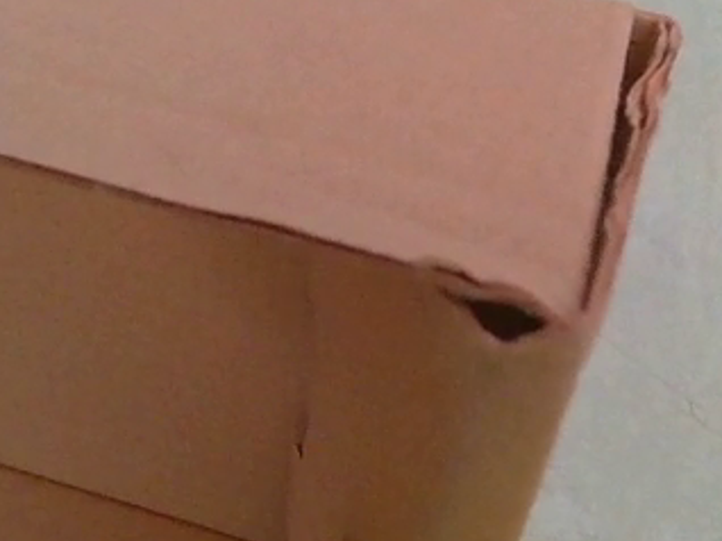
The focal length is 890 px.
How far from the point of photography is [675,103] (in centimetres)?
33.6

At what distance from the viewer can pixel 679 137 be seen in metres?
0.33

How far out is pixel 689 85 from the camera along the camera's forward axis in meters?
0.34

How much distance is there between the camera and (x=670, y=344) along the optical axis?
314 millimetres

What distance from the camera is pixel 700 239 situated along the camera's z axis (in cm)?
33.1

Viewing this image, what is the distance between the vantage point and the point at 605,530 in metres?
0.29

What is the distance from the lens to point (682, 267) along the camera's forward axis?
0.32 metres

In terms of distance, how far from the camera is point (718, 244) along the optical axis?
0.34 meters
